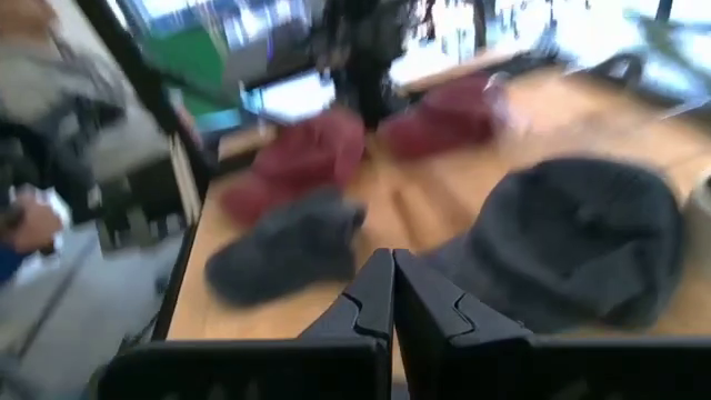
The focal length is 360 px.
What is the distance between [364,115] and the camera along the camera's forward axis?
2.281ft

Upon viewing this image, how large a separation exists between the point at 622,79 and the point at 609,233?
403mm

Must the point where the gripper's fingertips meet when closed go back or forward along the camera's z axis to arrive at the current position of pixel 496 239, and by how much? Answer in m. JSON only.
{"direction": "forward", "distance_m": 0.225}

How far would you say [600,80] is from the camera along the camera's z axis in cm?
59.3

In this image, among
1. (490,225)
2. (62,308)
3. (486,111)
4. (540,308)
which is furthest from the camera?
(62,308)

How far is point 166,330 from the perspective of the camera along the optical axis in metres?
0.435

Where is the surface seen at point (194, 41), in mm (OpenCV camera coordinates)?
(-1234, -1194, 2684)

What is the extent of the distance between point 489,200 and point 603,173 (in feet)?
0.346

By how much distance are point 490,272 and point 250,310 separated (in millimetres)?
275

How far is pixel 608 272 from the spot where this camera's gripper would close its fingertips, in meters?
0.264

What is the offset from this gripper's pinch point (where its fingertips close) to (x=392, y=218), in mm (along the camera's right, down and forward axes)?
(34, 5, 372)

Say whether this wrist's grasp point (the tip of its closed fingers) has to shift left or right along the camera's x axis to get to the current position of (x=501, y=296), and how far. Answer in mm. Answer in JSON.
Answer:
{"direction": "right", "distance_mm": 114}

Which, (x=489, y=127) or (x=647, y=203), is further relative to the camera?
(x=489, y=127)

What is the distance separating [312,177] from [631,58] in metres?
0.584

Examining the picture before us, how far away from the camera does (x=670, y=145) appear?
0.440 meters

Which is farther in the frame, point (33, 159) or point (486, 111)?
point (33, 159)

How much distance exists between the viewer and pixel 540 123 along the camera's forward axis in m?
0.547

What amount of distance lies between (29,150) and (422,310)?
881mm

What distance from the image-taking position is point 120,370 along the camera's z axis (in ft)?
0.113

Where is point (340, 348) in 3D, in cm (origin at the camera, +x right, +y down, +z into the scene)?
(-0.2, 1.4, 3.5)

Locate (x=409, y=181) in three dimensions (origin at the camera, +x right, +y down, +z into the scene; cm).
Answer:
(7.4, -2.7, 52.9)

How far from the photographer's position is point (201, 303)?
45.3cm

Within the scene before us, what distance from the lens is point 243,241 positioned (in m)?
0.450

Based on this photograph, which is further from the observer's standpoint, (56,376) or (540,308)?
(56,376)

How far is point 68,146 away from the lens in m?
0.727

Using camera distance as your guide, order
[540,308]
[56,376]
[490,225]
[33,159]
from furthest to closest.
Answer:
1. [56,376]
2. [33,159]
3. [490,225]
4. [540,308]

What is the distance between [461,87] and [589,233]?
323mm
